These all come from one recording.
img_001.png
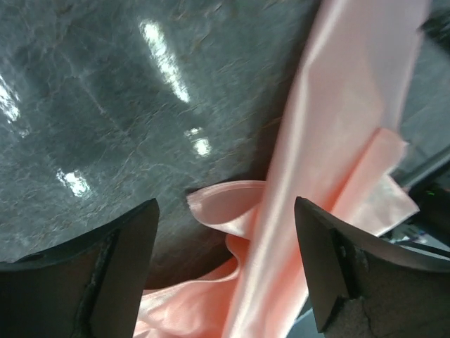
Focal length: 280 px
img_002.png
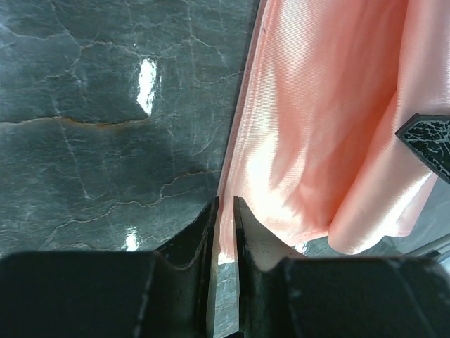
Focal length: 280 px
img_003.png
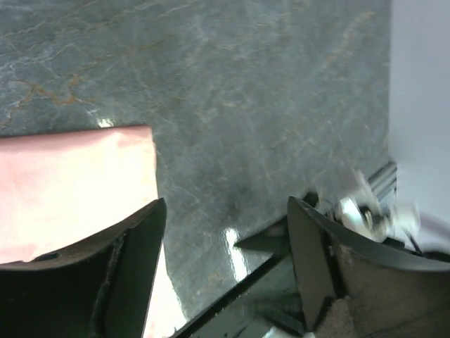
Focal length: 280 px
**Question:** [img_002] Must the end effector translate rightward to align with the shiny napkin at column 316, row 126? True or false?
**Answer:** true

